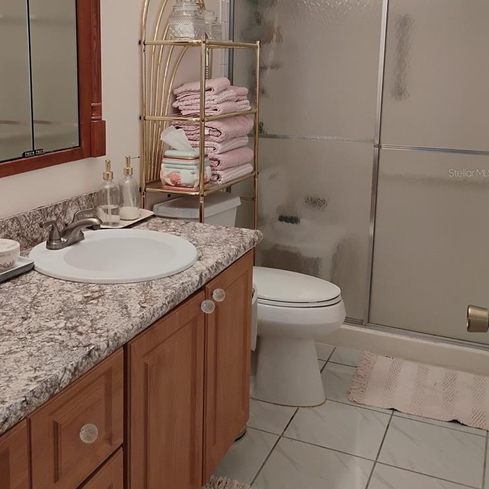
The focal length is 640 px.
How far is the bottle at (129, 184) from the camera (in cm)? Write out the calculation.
Edge pixels: (129, 156), (129, 220)
Physical size ≈ 22.0 cm
Size in the image = 220 − 156 = 64 px
Distance from the camera = focal length × physical size ÷ size in the image = 640 × 22.0 ÷ 64 = 220.0 cm
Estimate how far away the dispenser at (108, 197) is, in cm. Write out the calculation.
Edge pixels: (107, 159), (108, 227)
Physical size ≈ 22.7 cm
Size in the image = √((108 − 107)² + (227 − 159)²) = 68 px
Distance from the camera = focal length × physical size ÷ size in the image = 640 × 22.7 ÷ 68 = 213.6 cm
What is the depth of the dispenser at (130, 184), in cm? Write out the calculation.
Edge pixels: (129, 156), (129, 220)
Physical size ≈ 22.1 cm
Size in the image = 220 − 156 = 64 px
Distance from the camera = focal length × physical size ÷ size in the image = 640 × 22.1 ÷ 64 = 221.0 cm
